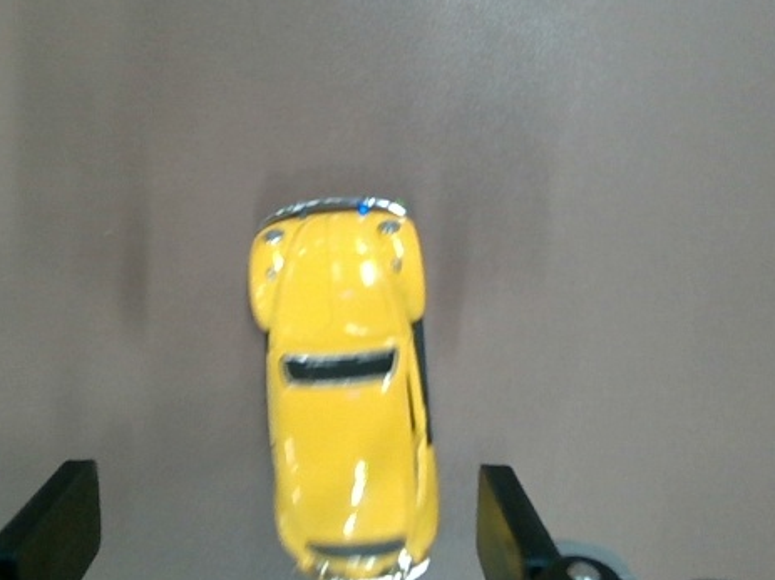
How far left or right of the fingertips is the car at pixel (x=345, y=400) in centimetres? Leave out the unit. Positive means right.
+1.3
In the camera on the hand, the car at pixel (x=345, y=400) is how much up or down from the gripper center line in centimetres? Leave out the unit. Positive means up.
+2.3
